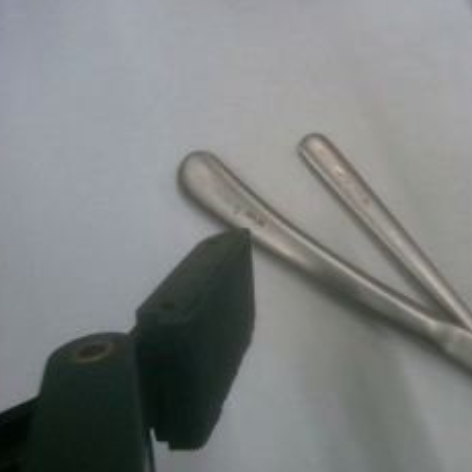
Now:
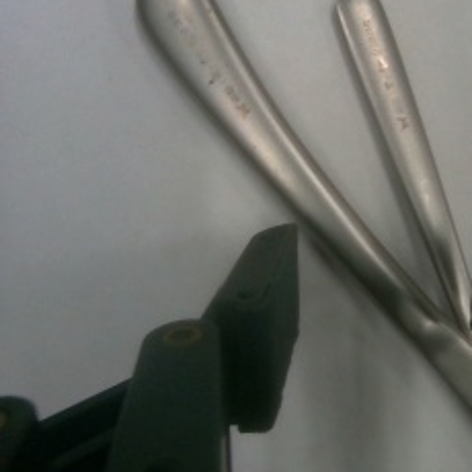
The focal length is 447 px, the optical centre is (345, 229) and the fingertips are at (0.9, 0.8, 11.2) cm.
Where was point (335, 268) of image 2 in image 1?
[347, 305]
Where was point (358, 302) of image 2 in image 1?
[366, 322]
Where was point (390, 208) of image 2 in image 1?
[377, 257]
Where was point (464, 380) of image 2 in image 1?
out of view
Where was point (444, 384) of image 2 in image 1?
[455, 367]
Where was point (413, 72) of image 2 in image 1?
[361, 170]
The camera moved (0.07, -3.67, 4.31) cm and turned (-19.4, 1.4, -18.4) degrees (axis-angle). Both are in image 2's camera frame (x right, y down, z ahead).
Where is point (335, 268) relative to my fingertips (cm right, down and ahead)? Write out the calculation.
In image 1: (347, 305)
Lens distortion: small
Corrected for the turn = (347, 305) rotated by (19.4, -1.4, 18.4) degrees = (336, 150)
Shift in y = 150 - 268 = -118 px
Pixels from centre = 150 - 229 = -79 px
Depth = (focal length * move down - pixels from centre * move ahead) / shift = (447 * (-3.67) - (-79) * 4.31) / (-118) = (-1640.49 - (-340.49)) / (-118) = -1300 / (-118) = 11.0 cm
Right of the camera = (x - centre x) * depth / focal length = (335 - 345) * 11.0 / 447 = -0.2 cm
Down from the camera = (y - centre y) * depth / focal length = (268 - 229) * 11.0 / 447 = 1.0 cm
From the fingertips = (right, down, depth) - fingertips = (-0.2, 1.0, 11.0) - (0.9, 0.8, 11.2) = (-1.1, 0.2, -0.2) cm
Between the fingers? yes
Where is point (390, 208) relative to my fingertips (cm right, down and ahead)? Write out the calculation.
In image 1: (377, 257)
Lens distortion: small
Corrected for the turn = (377, 257) rotated by (19.4, -1.4, 18.4) degrees = (381, 113)
Shift in y = 113 - 208 = -95 px
Pixels from centre = 113 - 229 = -116 px
Depth = (focal length * move down - pixels from centre * move ahead) / shift = (447 * (-3.67) - (-116) * 4.31) / (-95) = (-1640.49 - (-499.96)) / (-95) = -1140.53 / (-95) = 12.0 cm
Right of the camera = (x - centre x) * depth / focal length = (390 - 345) * 12.0 / 447 = 1.2 cm
Down from the camera = (y - centre y) * depth / focal length = (208 - 229) * 12.0 / 447 = -0.6 cm
From the fingertips = (right, down, depth) - fingertips = (1.2, -0.6, 12.0) - (0.9, 0.8, 11.2) = (0.3, -1.4, 0.8) cm
Between the fingers? maybe
